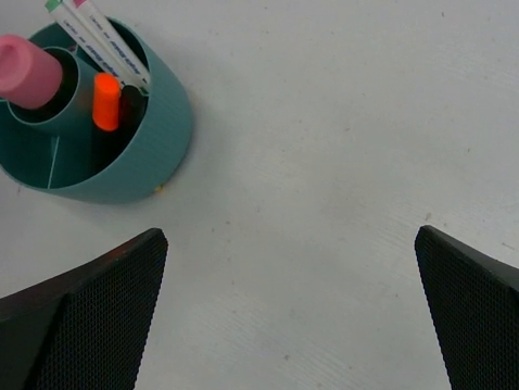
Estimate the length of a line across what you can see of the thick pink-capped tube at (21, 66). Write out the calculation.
True size ≈ 4.1 cm
Endpoints: (5, 99), (33, 43)
Size in pixels = √((33 − 5)² + (99 − 43)²) = 63 px
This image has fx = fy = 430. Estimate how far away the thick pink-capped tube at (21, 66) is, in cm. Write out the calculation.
Distance from the camera = focal length × true size ÷ size in pixels = 430 × 4.1 ÷ 63 = 28.0 cm
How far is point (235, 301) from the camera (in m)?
0.362
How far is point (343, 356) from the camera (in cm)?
33.5
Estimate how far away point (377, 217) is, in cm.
35.5
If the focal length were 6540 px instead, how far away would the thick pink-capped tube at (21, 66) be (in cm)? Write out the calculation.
Distance from the camera = focal length × true size ÷ size in pixels = 6540 × 4.1 ÷ 63 = 425.6 cm
